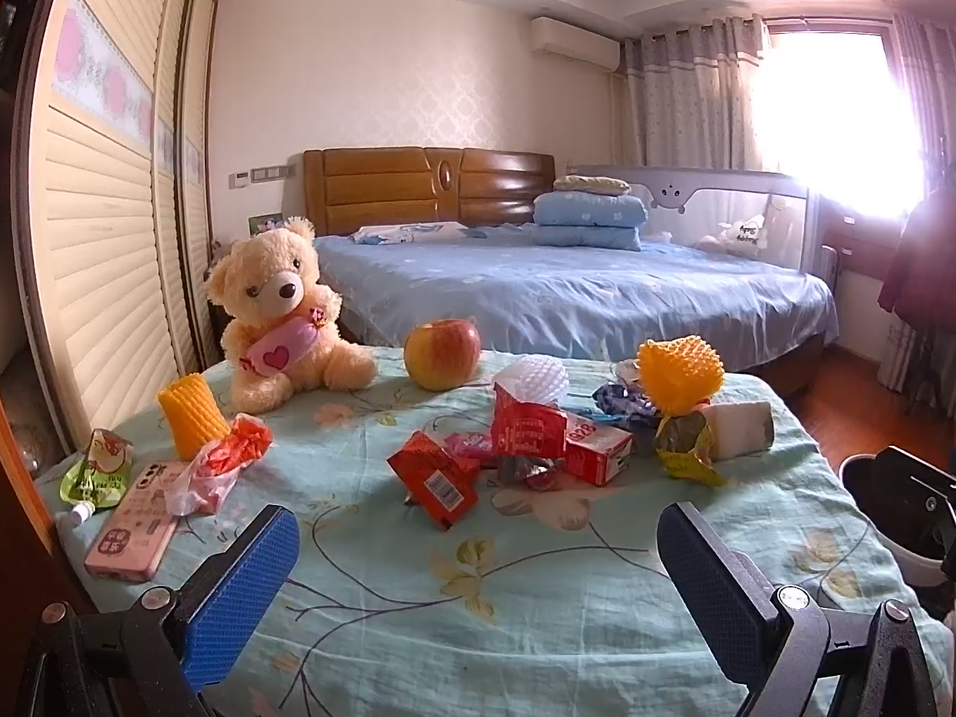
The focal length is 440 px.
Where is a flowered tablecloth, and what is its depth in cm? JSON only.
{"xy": [496, 631], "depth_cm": 21.6}
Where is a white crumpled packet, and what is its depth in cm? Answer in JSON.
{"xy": [740, 427], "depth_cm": 34.9}
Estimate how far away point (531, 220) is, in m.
2.935
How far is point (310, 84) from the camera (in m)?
2.020
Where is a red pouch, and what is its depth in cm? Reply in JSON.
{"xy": [526, 427], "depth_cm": 32.7}
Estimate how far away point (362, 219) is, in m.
2.377
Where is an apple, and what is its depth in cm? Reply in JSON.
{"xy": [441, 354], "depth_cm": 48.9}
